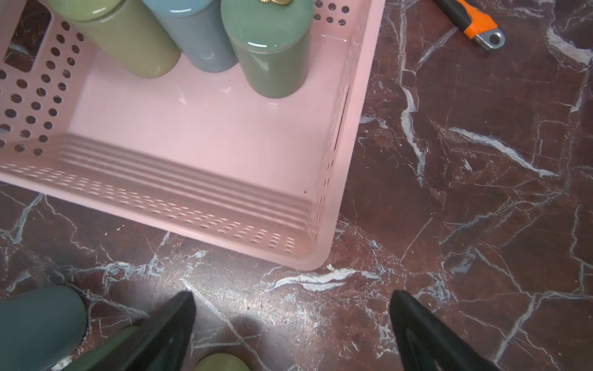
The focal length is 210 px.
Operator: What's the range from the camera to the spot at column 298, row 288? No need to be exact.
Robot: Roughly 235 mm.
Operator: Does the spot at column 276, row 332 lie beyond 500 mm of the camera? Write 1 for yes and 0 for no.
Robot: 0
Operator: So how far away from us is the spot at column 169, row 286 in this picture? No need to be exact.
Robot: Roughly 239 mm.
